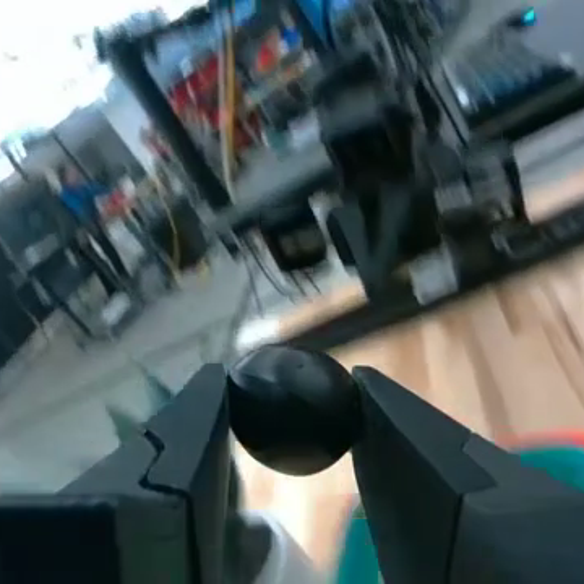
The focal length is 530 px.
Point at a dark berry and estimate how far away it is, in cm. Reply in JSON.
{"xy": [287, 411], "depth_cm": 9.5}
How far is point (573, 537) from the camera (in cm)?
4.1
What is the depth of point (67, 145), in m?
4.040
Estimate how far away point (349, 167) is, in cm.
35.8
